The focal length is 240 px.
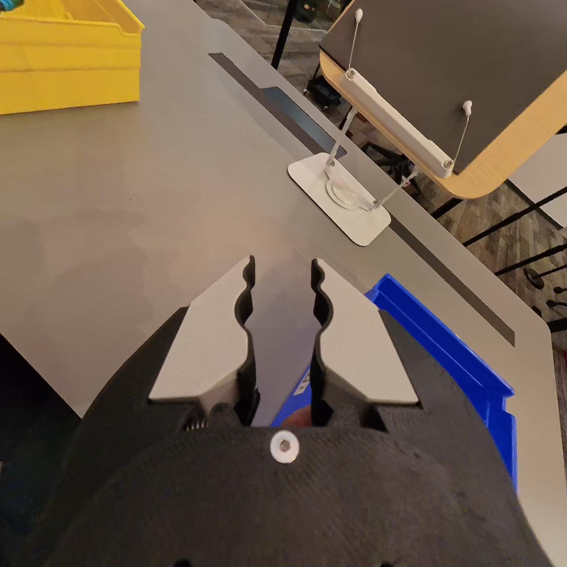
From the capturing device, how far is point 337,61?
356 mm

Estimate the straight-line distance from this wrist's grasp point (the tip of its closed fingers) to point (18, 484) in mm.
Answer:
292

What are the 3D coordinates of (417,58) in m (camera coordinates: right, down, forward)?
(0.191, -0.322, 0.340)

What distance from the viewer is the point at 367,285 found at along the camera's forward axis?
0.422 metres

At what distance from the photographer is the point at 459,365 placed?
30.7 centimetres

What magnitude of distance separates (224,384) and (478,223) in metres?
3.269

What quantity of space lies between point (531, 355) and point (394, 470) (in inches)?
28.53

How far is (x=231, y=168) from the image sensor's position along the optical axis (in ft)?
1.375

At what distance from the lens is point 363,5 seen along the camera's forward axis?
0.344 m

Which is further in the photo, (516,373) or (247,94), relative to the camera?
(247,94)

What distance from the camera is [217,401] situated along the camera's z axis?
0.065 metres

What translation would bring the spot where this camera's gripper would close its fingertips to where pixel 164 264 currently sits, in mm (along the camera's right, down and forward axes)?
(-149, -10, 144)

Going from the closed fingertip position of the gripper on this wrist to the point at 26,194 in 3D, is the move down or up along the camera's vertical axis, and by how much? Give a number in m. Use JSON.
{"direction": "up", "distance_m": 0.086}

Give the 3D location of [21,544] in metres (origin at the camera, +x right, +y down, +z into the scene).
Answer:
(-0.211, 0.210, 0.191)

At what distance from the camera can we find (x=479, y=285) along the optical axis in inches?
22.50

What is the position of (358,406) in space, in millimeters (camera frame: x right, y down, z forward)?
(20, 33, 64)

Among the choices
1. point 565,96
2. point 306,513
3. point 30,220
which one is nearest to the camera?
point 306,513

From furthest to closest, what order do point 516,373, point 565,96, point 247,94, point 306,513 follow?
point 247,94 > point 516,373 > point 565,96 > point 306,513

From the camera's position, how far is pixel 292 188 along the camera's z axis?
0.460 metres

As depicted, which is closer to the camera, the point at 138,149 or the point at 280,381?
the point at 280,381

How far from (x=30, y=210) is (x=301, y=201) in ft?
1.227

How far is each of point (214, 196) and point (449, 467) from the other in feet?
1.302

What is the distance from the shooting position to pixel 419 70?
341 millimetres

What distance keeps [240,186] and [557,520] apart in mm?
710

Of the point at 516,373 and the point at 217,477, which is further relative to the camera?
the point at 516,373

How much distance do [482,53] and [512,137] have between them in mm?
124

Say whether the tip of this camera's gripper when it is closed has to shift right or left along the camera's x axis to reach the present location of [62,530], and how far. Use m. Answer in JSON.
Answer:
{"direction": "left", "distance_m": 0.039}
